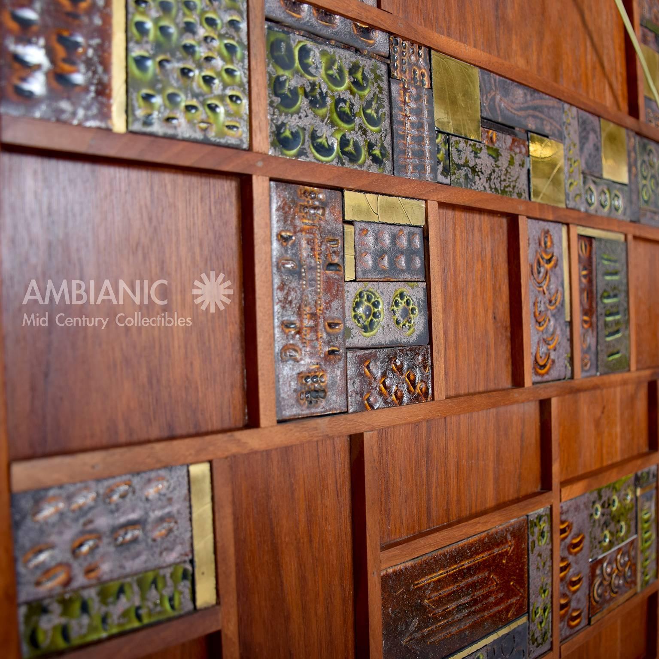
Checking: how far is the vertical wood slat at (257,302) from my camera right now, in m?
0.559 m
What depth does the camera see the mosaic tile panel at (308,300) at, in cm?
58.6 cm
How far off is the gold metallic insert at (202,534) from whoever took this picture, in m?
0.538 m
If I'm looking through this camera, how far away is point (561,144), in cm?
79.1 cm
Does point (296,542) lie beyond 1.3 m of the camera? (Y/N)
N
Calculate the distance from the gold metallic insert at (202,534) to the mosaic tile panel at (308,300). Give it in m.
0.164 m
